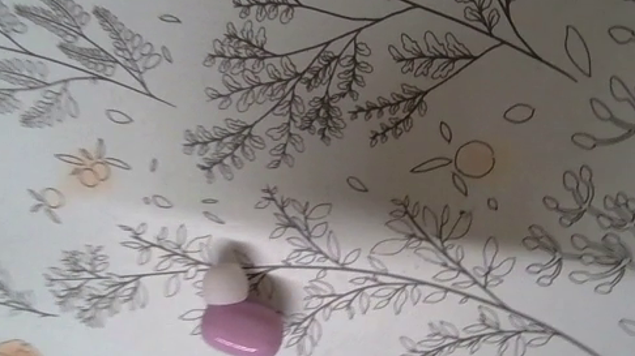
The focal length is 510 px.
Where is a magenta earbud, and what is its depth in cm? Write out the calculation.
Location: (242, 327)
Edge pixels: (206, 311), (277, 313)
Size in pixels = √((277 - 206)² + (313 - 311)²) = 71 px
Physical size ≈ 1.8 cm
Distance from the camera = focal length · physical size / size in pixels = 510 · 1.8 / 71 = 12.9 cm
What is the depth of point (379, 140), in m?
0.12
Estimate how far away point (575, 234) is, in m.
0.12
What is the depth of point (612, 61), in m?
0.11
